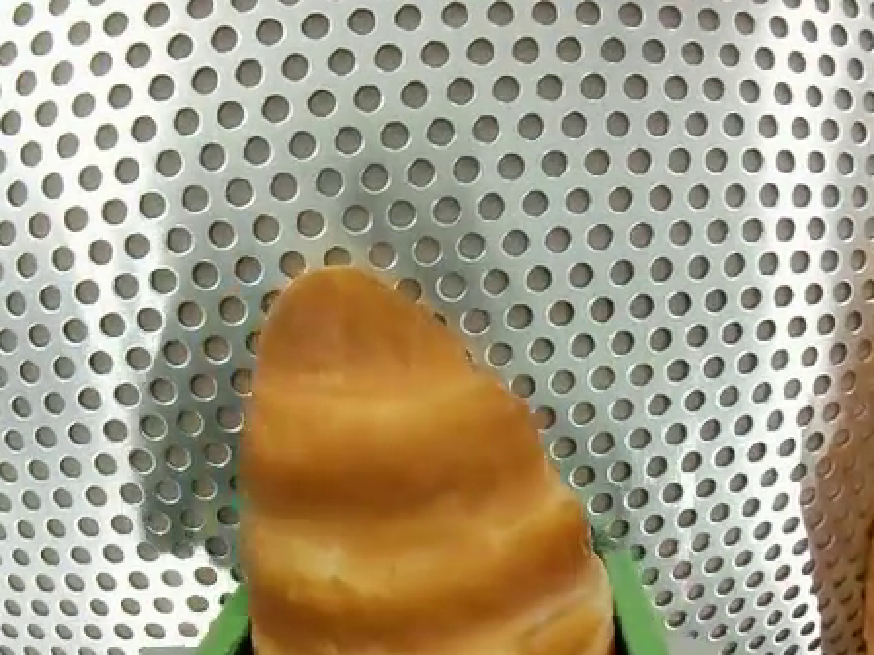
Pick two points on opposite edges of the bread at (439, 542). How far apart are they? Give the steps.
Actual size ≈ 5.3 cm
Endpoints: (242, 564), (586, 527)
Size in the image = √((586 − 242)² + (564 − 527)²) = 346 px
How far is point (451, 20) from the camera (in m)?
0.114
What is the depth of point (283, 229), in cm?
12.1
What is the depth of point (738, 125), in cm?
12.4
